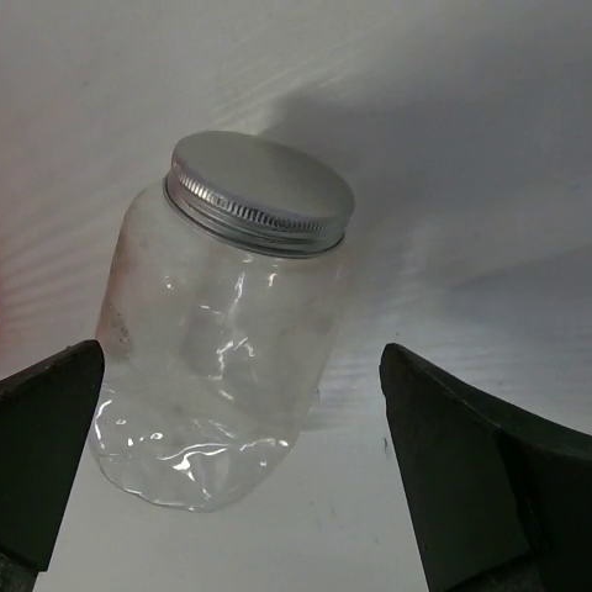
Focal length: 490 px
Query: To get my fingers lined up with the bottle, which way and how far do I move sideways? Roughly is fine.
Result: Left 6 mm
